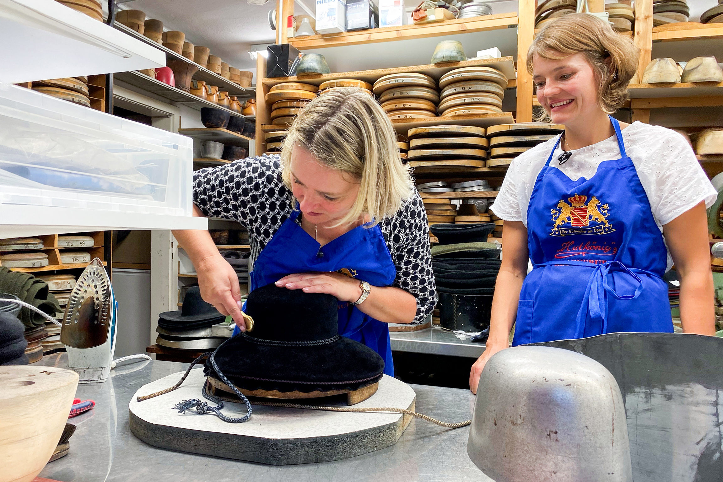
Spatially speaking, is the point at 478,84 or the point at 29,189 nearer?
the point at 29,189

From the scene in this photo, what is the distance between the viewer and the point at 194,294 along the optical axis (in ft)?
7.47

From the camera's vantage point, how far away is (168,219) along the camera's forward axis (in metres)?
0.64

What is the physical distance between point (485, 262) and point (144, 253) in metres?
4.17

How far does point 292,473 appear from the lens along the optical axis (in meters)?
0.69

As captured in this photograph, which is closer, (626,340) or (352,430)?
(626,340)

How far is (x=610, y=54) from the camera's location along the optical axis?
1313 millimetres

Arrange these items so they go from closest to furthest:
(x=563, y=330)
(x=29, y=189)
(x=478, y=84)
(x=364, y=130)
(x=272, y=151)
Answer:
(x=29, y=189), (x=364, y=130), (x=563, y=330), (x=478, y=84), (x=272, y=151)

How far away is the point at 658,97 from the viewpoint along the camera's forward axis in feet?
8.55

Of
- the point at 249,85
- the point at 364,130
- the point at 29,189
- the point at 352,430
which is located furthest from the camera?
the point at 249,85

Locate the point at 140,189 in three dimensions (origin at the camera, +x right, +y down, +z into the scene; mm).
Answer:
(-289, -67, 642)

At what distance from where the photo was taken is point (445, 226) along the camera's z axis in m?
2.30

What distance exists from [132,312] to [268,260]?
4710 mm

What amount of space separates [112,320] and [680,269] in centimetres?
142

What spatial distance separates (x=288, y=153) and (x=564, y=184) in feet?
2.51

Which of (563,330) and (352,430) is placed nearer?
(352,430)

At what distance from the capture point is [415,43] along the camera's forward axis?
2.92 meters

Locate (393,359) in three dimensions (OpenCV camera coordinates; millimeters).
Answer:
(160, 585, 2432)

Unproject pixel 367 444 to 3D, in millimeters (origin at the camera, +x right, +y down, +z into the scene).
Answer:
(10, 315, 760)

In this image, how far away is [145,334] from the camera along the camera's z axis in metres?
5.18

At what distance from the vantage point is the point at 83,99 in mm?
3023

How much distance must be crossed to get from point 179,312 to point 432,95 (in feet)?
5.76

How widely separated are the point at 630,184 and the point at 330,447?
3.36ft
